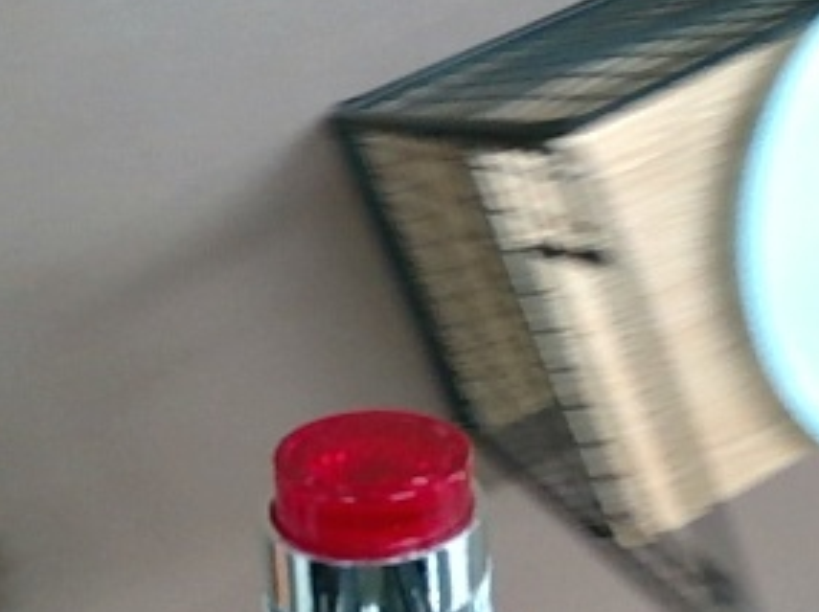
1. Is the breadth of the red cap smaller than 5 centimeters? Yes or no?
Yes.
